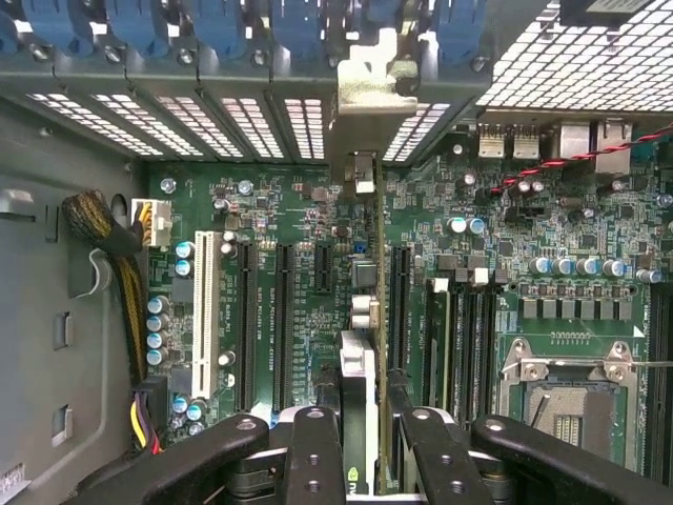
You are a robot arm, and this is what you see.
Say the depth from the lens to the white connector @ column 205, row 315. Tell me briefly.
It's about 21.1 centimeters away.
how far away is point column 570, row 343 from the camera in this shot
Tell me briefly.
It's about 22.5 centimeters away.
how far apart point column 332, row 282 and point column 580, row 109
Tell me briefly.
Roughly 14.5 centimeters.
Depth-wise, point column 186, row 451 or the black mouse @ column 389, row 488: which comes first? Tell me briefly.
I don't see a black mouse.
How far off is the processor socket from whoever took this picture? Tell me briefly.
The processor socket sits about 22.3 centimeters away.
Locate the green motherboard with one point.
column 305, row 221
